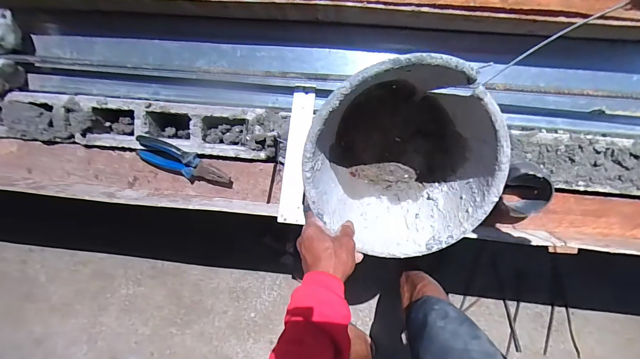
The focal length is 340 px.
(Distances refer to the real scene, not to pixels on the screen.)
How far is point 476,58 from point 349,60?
0.762ft

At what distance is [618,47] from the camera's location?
57.0cm

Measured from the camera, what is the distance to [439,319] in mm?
588

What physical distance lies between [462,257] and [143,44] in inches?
39.87

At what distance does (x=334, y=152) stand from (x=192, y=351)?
1038 mm

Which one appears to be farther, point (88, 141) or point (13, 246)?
point (13, 246)

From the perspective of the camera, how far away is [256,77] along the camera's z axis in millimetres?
596

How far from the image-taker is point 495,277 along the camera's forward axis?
3.471 feet

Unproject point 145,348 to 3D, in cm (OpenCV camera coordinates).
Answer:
(-63.7, 62.2, 123.0)

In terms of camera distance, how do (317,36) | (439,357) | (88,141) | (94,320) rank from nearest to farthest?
(439,357), (317,36), (88,141), (94,320)

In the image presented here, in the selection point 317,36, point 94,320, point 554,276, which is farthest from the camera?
point 94,320

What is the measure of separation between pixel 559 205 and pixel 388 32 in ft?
1.455

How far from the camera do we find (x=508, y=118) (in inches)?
23.53

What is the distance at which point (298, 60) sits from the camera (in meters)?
0.611

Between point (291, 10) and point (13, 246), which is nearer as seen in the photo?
point (291, 10)

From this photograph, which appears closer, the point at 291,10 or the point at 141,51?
the point at 291,10

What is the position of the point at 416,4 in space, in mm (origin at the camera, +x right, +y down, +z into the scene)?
(149, -269, 517)

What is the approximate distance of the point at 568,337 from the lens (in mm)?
1061

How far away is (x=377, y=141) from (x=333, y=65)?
162 mm

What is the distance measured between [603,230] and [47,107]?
1.076 metres

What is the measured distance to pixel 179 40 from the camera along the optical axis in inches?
24.73

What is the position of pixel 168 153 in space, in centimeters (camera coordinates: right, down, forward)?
(-28.7, -4.9, 63.8)

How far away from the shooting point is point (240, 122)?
640mm
